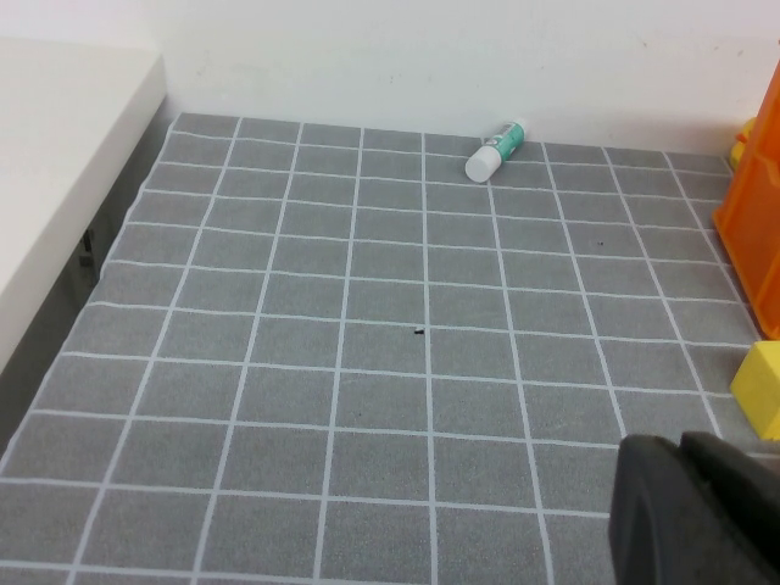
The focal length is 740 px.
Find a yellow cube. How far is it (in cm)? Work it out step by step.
Location: (757, 380)
Edge pixels: (755, 343), (755, 432)
Span in the image = 432 − 343 = 89 px
Physical span ≈ 4.4 cm
Distance = focal length × physical span ÷ span in the image = 740 × 4.4 ÷ 89 = 36.6 cm
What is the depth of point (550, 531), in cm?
31.2
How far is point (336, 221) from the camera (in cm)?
46.9
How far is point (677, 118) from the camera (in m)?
0.563
